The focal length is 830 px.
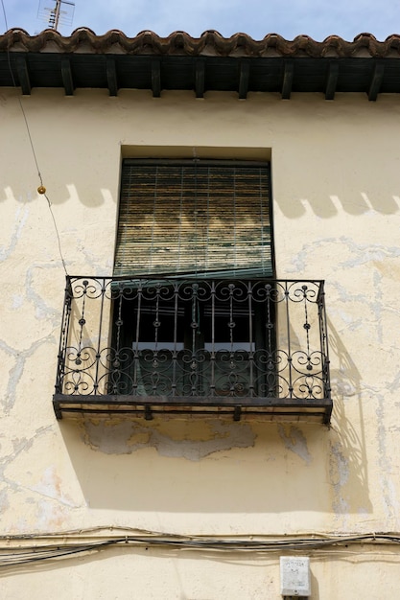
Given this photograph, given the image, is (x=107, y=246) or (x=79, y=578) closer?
(x=79, y=578)

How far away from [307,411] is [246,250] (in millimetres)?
1929

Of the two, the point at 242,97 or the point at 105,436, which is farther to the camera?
the point at 242,97

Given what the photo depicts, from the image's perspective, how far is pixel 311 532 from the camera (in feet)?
21.6

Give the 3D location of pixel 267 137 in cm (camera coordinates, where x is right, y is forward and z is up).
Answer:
(70, 863, 169)

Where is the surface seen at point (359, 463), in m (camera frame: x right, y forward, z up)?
(1.32, 6.92, -1.36)

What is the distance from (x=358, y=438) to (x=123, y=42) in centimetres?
452

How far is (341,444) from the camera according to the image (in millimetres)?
7012

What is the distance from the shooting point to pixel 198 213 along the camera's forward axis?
332 inches

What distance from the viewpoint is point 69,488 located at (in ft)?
22.3

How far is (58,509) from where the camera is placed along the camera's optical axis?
6.70 meters

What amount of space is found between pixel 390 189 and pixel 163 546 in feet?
13.6

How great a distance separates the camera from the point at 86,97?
29.1ft

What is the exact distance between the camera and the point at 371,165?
8.44m

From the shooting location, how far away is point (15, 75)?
8727 mm

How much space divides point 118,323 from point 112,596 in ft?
7.36

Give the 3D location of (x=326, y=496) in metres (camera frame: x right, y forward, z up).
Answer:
(1.03, 6.77, -1.59)

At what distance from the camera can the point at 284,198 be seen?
325 inches

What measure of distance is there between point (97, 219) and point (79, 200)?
0.29 meters

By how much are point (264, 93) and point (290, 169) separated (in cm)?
102
